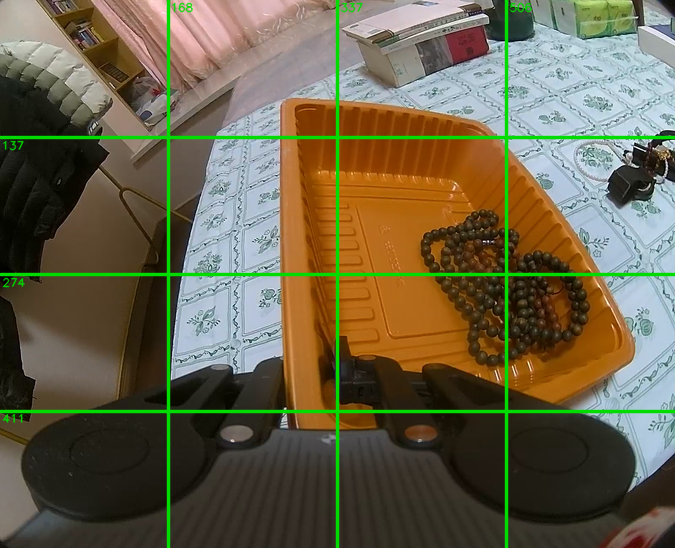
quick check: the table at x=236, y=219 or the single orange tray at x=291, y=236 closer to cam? the single orange tray
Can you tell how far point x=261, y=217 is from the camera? around 414 millimeters
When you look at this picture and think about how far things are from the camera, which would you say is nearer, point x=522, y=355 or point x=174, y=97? point x=522, y=355
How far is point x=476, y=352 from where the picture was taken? around 184 millimeters
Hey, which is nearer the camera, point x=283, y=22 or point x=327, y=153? point x=327, y=153
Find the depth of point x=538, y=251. around 192 millimeters
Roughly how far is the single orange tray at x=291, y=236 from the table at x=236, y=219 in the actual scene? around 312 millimeters
